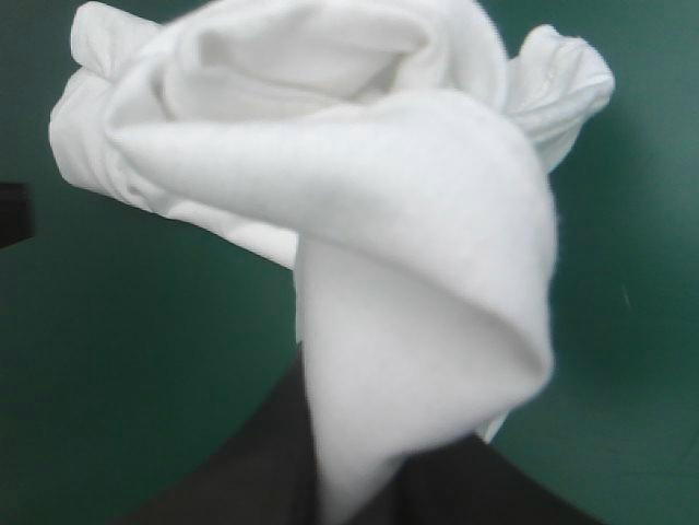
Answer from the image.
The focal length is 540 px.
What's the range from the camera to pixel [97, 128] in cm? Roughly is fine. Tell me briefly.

Roughly 36 centimeters from the viewpoint.

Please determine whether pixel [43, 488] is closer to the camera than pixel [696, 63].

No.

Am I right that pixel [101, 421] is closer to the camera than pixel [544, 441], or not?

No.

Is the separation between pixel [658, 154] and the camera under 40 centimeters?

Yes.

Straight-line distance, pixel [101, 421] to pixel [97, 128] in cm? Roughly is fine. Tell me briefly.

About 21 centimeters apart.

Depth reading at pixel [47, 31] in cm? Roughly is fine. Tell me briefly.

About 47 centimeters from the camera.

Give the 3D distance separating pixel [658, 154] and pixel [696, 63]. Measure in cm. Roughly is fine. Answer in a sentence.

That's roughly 4 centimeters.

